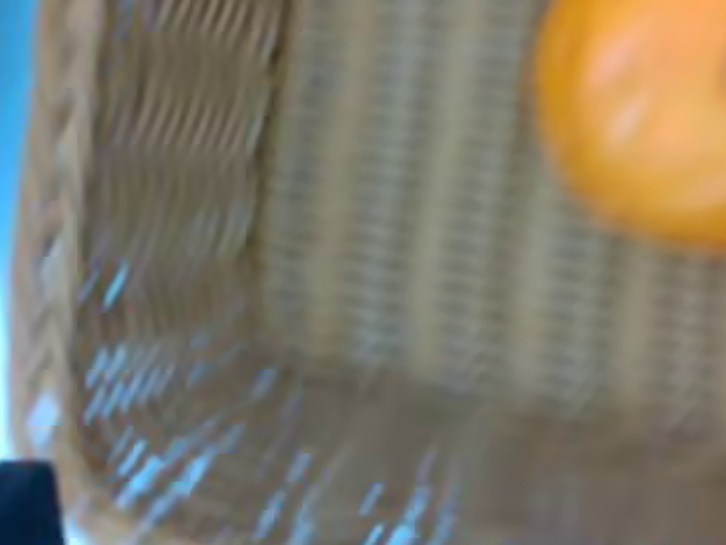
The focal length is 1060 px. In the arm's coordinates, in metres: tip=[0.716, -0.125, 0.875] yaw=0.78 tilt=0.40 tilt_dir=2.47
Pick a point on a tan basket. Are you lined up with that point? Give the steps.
Tan basket: at (334, 359)
Going straight down, the gripper lands at: (457, 368)
Gap right in the image: about -0.029 m
Gap up in the image: about 0.002 m
Image right, in the arm's axes = (cos(yaw), sin(yaw)) = (cos(0.78), sin(0.78)) = (0.711, 0.703)
Image up, in the arm's axes = (-sin(yaw), cos(yaw)) = (-0.703, 0.711)
Move = gap right * image right + gap up * image up = -0.029 * (0.711, 0.703) + 0.002 * (-0.703, 0.711) = (-0.022, -0.019) m
New position = tip + move = (0.716, -0.125) + (-0.022, -0.019) = (0.694, -0.144) m
Distance to move = sqrt((-0.022)^2 + (-0.019)^2) = 0.029 m
Lined up (within 0.02 m)? 0.029 >= 0.02, so no
